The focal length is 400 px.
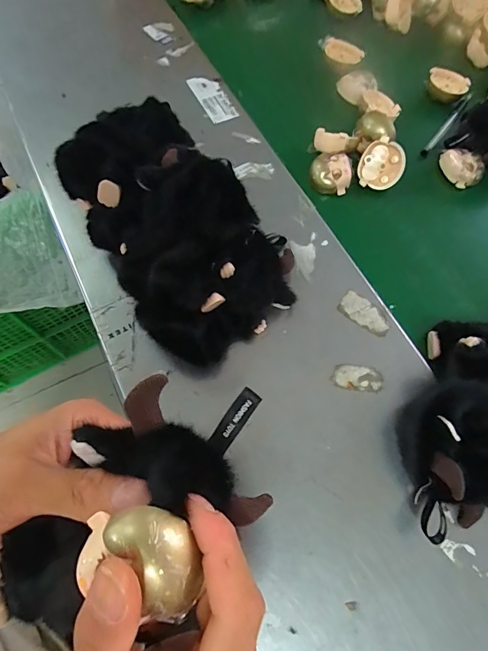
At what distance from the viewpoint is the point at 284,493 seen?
28.8 cm

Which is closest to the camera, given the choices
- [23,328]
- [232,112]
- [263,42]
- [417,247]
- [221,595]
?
[221,595]

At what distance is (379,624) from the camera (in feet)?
0.866

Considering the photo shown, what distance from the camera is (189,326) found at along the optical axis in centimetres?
30.7

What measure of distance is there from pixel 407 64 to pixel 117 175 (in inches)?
17.61

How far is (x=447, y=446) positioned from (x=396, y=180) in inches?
11.45

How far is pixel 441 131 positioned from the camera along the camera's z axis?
0.473 meters

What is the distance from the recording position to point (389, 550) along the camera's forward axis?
281 mm

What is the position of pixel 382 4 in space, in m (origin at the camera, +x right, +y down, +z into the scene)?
(0.188, -0.435, 0.537)

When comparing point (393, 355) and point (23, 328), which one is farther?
point (23, 328)

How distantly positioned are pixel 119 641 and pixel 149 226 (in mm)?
263

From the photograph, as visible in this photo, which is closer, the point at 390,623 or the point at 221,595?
the point at 221,595

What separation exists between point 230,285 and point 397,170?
0.820ft

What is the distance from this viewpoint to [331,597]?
0.883 ft

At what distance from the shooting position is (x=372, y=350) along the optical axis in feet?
1.121

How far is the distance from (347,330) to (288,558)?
7.23 inches

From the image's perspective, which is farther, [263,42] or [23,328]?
[23,328]

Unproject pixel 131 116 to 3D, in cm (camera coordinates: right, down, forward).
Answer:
(-10.9, -20.3, 38.4)

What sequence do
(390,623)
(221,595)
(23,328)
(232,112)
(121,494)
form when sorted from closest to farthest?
(221,595) → (121,494) → (390,623) → (232,112) → (23,328)

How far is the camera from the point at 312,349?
1.113ft

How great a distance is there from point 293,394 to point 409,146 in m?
0.345

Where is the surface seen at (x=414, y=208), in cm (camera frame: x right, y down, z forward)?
(18.6, -12.7, 43.1)

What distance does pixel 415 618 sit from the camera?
10.44 inches
